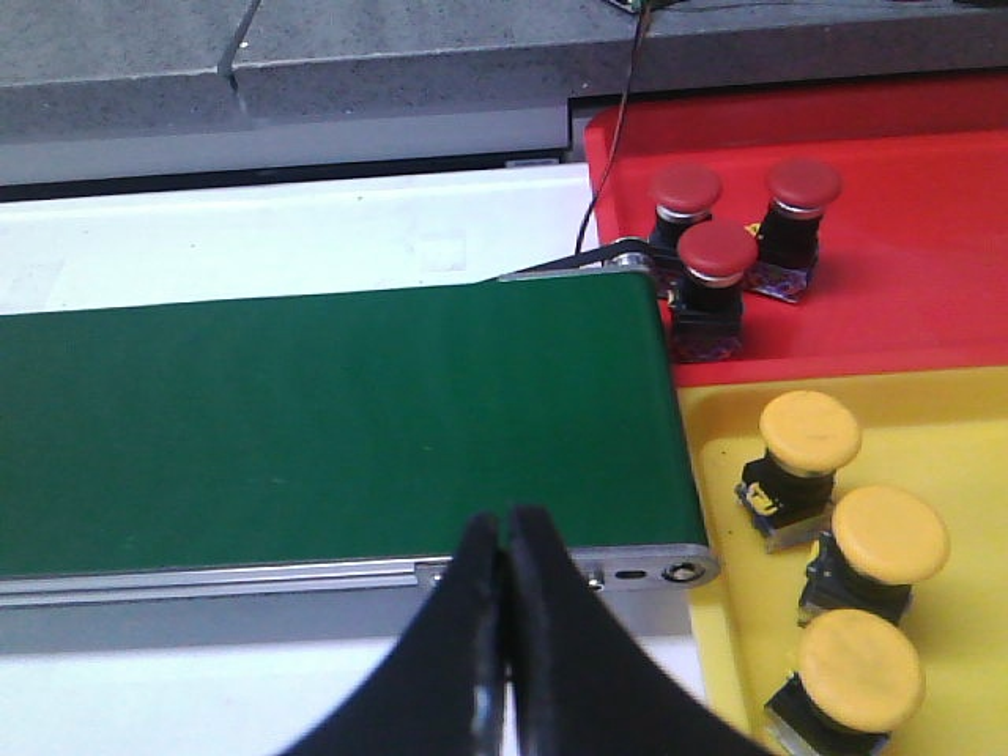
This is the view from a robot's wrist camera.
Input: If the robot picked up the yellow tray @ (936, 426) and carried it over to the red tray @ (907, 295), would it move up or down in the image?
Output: up
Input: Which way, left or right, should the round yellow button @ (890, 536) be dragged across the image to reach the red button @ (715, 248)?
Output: left
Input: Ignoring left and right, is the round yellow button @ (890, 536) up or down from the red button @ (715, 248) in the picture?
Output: down
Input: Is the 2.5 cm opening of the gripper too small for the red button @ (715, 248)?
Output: yes
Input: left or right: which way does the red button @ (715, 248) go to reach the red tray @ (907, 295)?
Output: right
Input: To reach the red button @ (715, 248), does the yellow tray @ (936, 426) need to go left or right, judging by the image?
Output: left
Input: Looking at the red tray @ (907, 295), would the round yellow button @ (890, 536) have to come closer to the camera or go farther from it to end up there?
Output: farther
